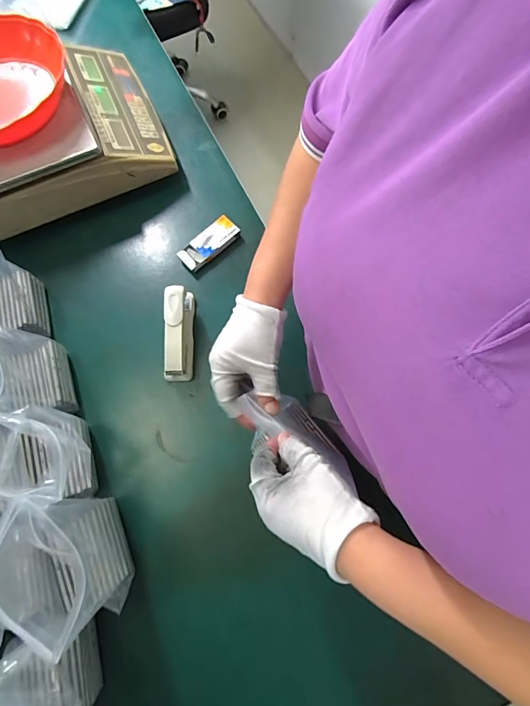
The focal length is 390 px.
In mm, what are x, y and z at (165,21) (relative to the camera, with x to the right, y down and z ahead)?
(-286, -958, 1048)

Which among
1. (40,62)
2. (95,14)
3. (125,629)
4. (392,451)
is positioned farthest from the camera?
(95,14)

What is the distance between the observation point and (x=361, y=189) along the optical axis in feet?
0.72

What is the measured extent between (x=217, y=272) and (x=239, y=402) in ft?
0.80

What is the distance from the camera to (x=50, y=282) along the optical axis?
1.820 ft

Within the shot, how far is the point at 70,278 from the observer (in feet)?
1.85

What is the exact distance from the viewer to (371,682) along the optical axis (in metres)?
0.44

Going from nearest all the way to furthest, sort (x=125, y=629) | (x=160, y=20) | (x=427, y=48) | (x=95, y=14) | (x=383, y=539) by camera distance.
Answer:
(x=427, y=48), (x=383, y=539), (x=125, y=629), (x=95, y=14), (x=160, y=20)

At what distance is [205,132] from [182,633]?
2.269ft

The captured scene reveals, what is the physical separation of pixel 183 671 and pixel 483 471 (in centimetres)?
40.2

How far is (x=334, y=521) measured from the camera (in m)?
0.29

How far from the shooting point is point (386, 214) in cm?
20.6

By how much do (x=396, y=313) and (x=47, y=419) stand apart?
0.38 metres

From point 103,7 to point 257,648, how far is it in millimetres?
1080

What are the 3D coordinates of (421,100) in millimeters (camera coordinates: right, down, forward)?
(76, -124, 187)

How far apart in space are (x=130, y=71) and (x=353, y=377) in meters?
0.66

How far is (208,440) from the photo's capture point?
50.9 cm

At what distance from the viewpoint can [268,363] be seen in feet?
1.24

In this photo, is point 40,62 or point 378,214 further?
point 40,62

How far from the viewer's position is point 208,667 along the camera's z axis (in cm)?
43.4

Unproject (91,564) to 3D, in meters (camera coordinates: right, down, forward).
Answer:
(-0.172, 0.206, 0.398)

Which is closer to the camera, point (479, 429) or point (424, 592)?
point (479, 429)

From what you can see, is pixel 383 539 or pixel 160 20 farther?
pixel 160 20
